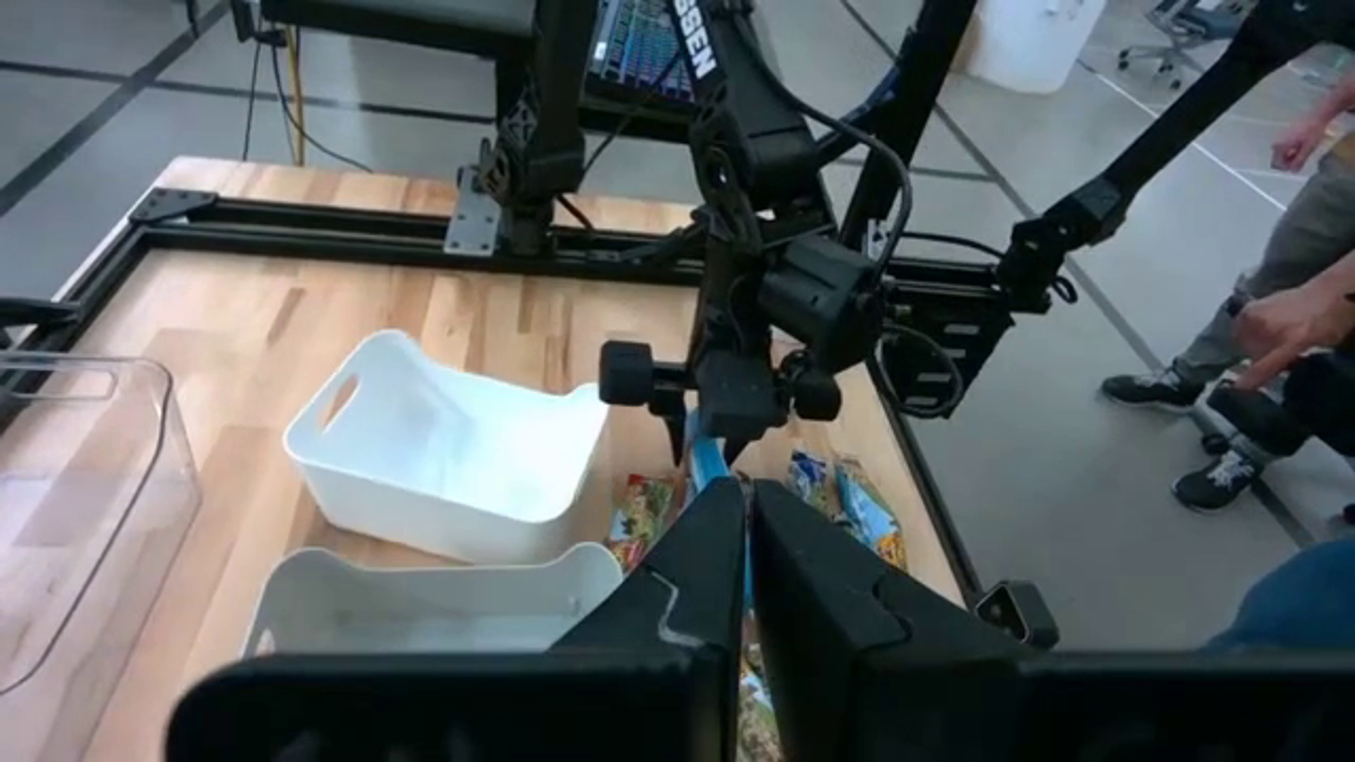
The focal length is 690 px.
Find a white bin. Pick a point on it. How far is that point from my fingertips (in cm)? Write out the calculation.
Where the fingertips would meet: pixel (746, 507), depth ≈ 11.0 cm
White bin: pixel (445, 458), depth ≈ 53.4 cm
Forward = object depth - fingertip depth = 53.4 - 11.0 = 42.4 cm
Right of the fingertips ≈ -19.5 cm
Down from the fingertips ≈ 3.6 cm
Distance = sqrt(forward^2 + right^2 + down^2) = sqrt(42.4^2 + (-19.5)^2 + 3.6^2) = 46.8 cm
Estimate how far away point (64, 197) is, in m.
1.990
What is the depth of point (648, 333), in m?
0.700
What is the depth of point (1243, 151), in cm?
367.7
